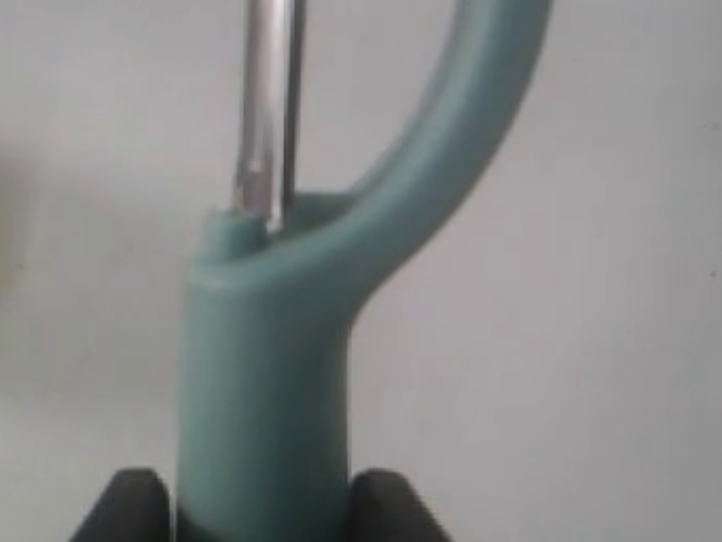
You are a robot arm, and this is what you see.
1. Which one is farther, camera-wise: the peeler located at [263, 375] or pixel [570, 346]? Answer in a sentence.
Out of the peeler located at [263, 375] and pixel [570, 346], the one further from the camera is pixel [570, 346].
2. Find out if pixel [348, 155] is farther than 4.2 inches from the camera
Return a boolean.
true
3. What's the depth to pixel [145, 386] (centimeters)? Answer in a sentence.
Pixel [145, 386] lies at roughly 26.7 centimeters from the camera.
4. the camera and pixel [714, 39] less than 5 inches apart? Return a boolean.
false
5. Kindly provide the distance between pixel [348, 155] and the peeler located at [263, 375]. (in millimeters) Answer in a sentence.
distance from pixel [348, 155] to the peeler located at [263, 375] is roughly 162 millimeters
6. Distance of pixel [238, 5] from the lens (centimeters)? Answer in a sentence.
Measured from the camera, pixel [238, 5] is 25.4 centimeters away.
